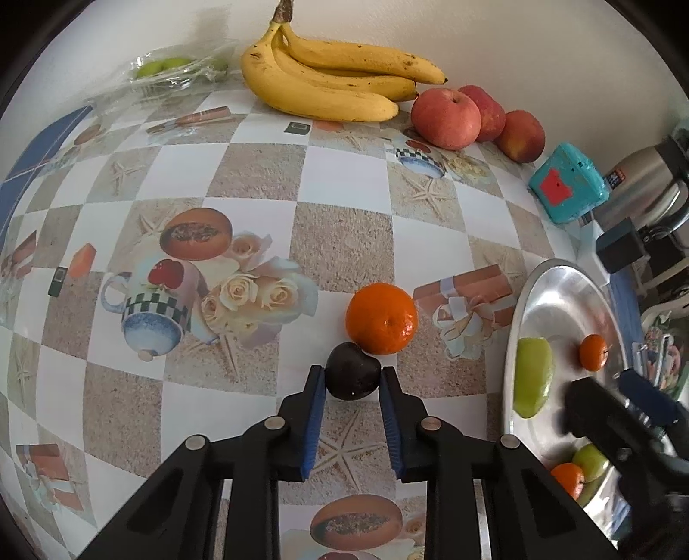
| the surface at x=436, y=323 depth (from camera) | 16.0 cm. |
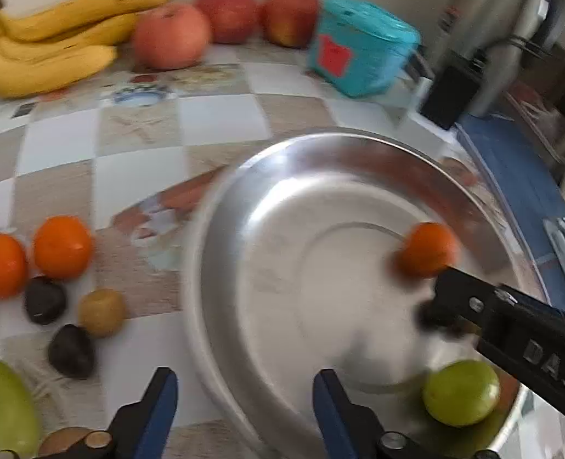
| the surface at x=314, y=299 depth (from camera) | 19.4 cm. |
